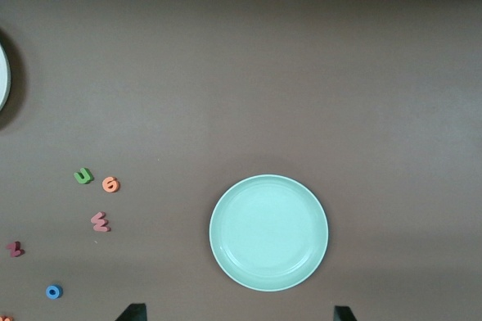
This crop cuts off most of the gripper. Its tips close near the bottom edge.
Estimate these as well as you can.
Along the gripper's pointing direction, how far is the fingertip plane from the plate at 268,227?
Estimated 37.9 cm.
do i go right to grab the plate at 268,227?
Yes.
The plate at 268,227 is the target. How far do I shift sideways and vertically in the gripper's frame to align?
Shift 2.1 cm right and 3.5 cm down.
